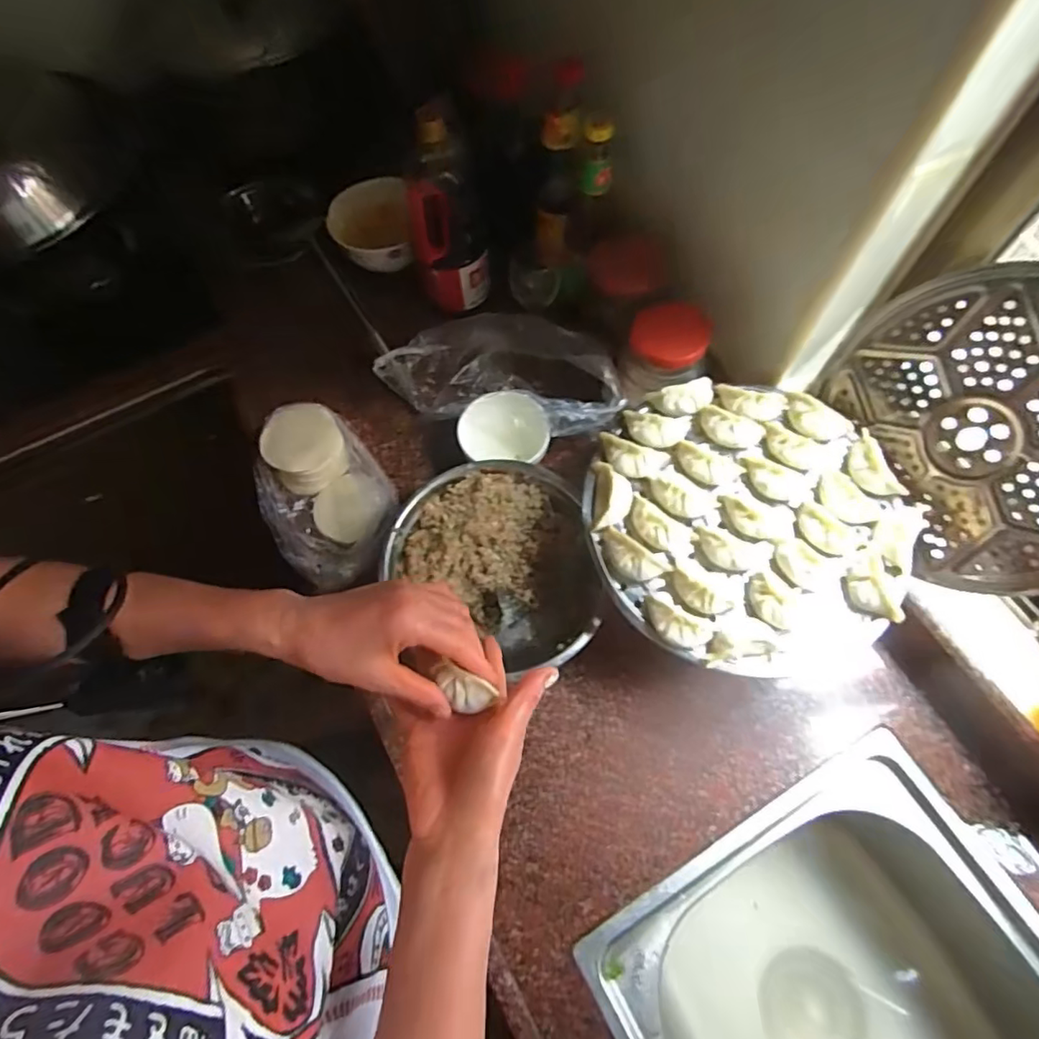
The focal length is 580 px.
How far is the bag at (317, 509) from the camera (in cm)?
68.9
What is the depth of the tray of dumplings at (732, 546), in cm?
56.0
